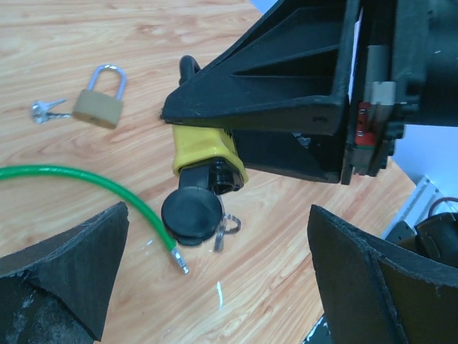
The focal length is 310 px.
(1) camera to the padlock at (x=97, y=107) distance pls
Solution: The camera is separated from the padlock at (x=97, y=107) by 0.417 meters.
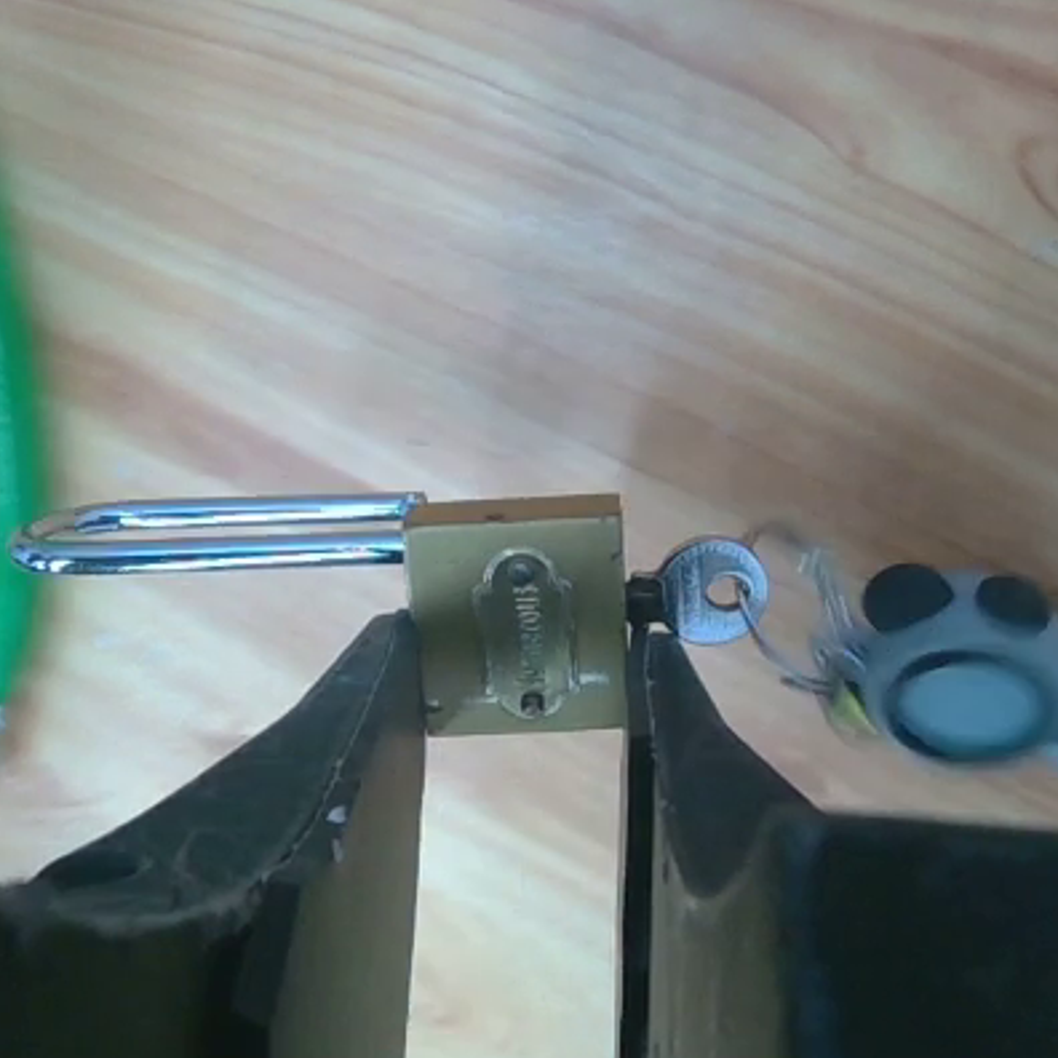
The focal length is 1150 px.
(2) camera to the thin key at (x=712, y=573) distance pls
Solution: The camera is separated from the thin key at (x=712, y=573) by 0.148 meters.
